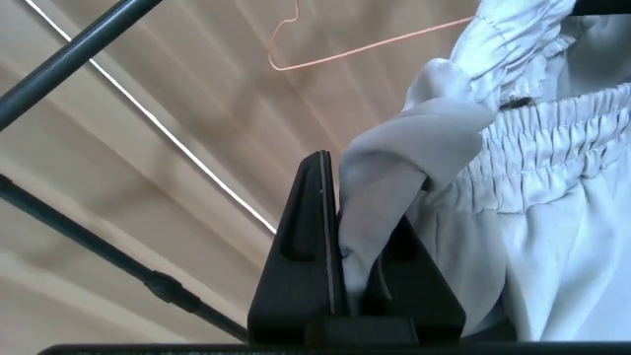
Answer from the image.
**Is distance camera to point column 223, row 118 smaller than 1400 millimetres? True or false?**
True

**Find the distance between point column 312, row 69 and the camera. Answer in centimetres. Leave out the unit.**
61.3

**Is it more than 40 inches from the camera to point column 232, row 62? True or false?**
False

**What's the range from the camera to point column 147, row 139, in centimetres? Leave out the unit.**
55.1

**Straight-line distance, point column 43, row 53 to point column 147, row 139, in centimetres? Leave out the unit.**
17.5

